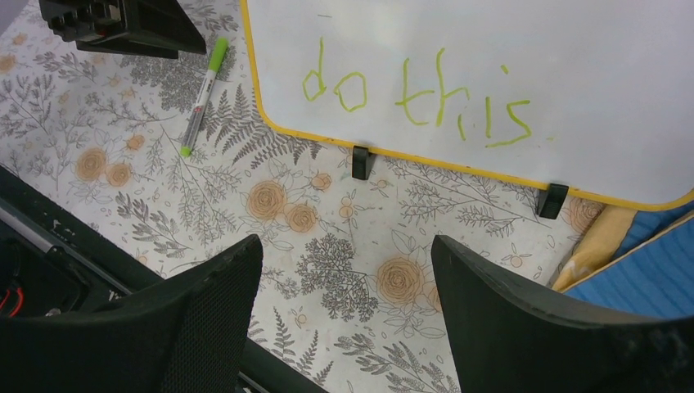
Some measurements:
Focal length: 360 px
Distance of the whiteboard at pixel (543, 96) from the lens? Tell me briefly.

Approximately 0.236 meters.

Along the line the hand is pointing, how far ahead of the fingertips does the marker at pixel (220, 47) lie? Answer in a sentence.

That'd be 0.302 meters.

Identify whether the marker is left or right of the gripper in the image. Tell me briefly.

Left, no doubt.

Which side would I find the whiteboard on relative to my fingers, left or right? Answer in a sentence.

It's right for the whiteboard.

